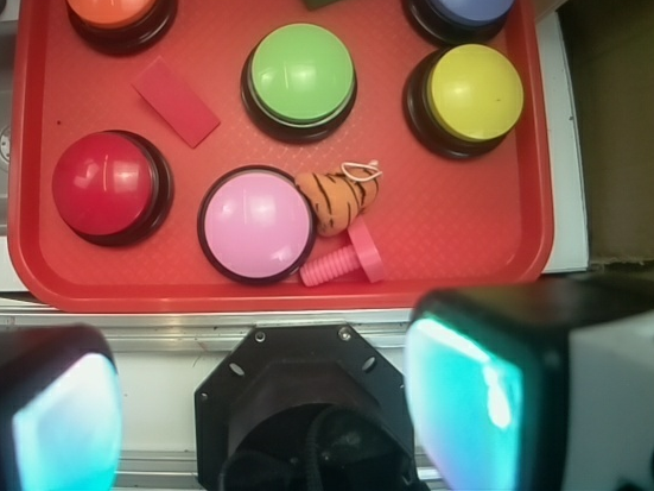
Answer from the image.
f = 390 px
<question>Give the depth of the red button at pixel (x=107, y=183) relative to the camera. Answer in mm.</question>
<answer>261mm</answer>
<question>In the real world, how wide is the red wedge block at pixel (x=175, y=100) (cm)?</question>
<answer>3.1cm</answer>
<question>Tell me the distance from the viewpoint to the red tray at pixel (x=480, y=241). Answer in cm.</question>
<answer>29.1cm</answer>
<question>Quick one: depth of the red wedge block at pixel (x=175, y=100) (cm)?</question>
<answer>28.5cm</answer>
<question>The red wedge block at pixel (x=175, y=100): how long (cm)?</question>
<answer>6.4cm</answer>
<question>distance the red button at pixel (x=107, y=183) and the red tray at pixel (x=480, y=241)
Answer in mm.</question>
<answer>273mm</answer>
